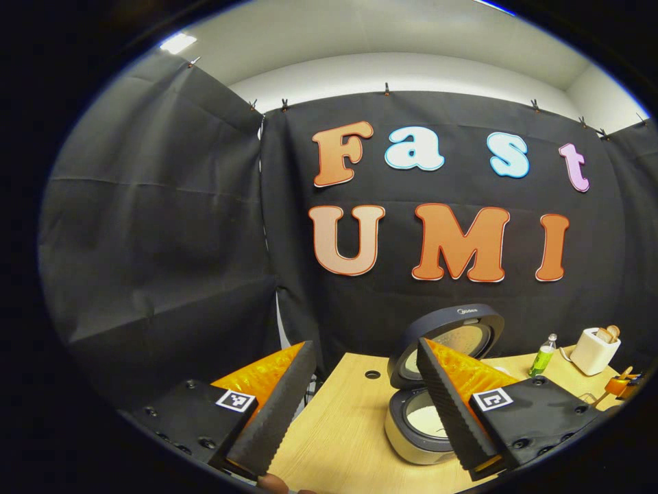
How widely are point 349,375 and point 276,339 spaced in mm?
490

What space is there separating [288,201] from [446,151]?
0.738m

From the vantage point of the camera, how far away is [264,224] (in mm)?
1041

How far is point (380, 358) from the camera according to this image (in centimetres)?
79.5

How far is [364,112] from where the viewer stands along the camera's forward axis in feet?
2.667

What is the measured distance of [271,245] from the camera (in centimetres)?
103.6

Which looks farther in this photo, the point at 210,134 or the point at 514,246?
the point at 210,134

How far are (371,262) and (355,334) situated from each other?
0.405m

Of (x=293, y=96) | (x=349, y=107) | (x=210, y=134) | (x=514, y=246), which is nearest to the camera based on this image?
(x=514, y=246)

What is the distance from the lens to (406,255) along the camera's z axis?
2.554ft

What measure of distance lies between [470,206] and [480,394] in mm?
800

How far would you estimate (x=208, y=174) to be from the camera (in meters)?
0.700

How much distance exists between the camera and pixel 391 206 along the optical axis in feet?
2.583

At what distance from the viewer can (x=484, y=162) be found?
0.634 m

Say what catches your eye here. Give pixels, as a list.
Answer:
- rice cooker (424, 422)

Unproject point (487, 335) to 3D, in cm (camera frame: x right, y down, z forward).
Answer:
(30.5, 20.1, 31.5)

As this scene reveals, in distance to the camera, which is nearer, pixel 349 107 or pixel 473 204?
pixel 473 204

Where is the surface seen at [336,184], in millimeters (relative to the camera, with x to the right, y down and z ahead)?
(27, -294, 882)
